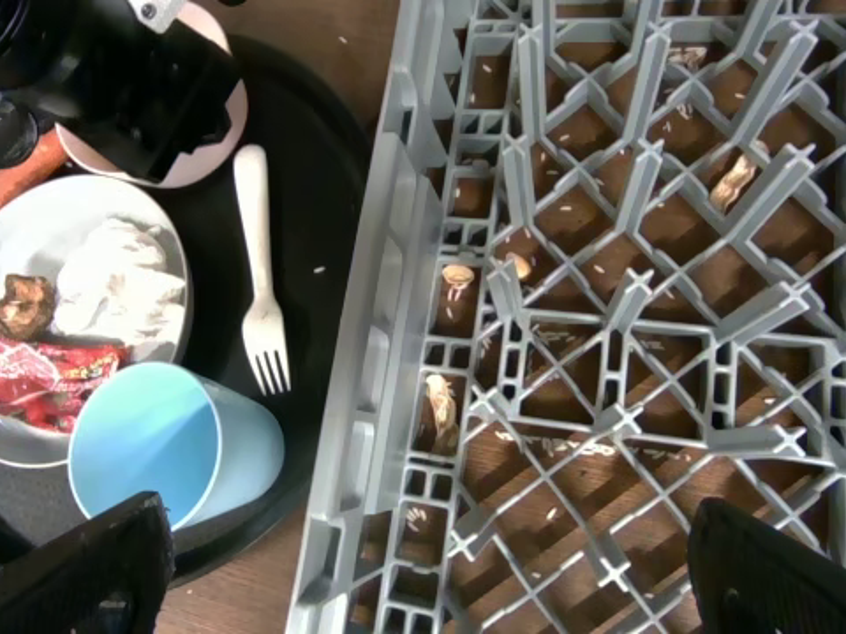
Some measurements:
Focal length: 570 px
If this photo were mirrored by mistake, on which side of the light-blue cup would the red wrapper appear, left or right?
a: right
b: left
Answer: a
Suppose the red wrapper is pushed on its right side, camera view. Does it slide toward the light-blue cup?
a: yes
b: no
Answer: b
